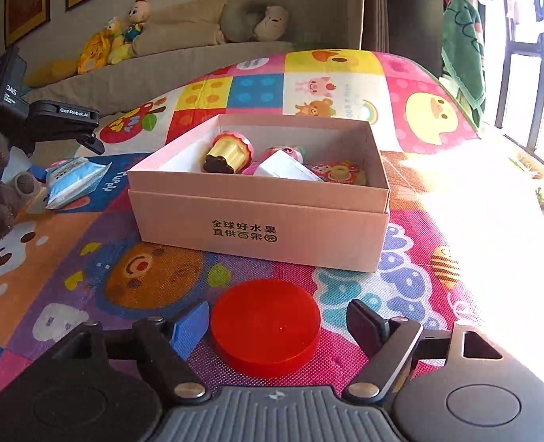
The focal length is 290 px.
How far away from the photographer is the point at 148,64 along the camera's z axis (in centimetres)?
119.1

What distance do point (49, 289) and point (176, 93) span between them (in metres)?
0.470

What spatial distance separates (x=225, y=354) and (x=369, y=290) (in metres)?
0.111

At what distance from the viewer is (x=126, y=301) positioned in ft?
0.630

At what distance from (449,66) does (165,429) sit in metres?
1.609

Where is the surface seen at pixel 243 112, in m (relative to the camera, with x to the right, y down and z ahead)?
(-0.050, -0.195, 0.502)

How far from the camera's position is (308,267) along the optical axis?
0.726 ft

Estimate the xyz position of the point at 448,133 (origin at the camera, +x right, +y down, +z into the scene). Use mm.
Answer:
(338, -173, 479)

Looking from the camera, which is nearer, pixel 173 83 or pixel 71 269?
pixel 71 269

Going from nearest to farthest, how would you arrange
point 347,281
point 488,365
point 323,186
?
1. point 488,365
2. point 323,186
3. point 347,281

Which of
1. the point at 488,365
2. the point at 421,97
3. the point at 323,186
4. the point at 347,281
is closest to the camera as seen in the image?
the point at 488,365

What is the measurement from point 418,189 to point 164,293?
11.93 inches

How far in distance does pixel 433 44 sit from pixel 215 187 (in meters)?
1.205

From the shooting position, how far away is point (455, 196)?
0.319 meters

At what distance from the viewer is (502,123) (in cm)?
230.9

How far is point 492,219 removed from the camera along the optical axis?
273 millimetres

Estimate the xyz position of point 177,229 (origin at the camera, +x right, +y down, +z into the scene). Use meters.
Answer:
(-0.077, 0.006, 0.232)

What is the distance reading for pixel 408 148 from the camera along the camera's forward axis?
46.0 cm

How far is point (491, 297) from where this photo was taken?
18.0 cm

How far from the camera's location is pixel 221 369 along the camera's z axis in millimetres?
150

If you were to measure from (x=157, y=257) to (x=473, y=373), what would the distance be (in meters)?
0.234

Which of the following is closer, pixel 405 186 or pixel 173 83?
pixel 405 186

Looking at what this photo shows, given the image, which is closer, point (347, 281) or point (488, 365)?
point (488, 365)
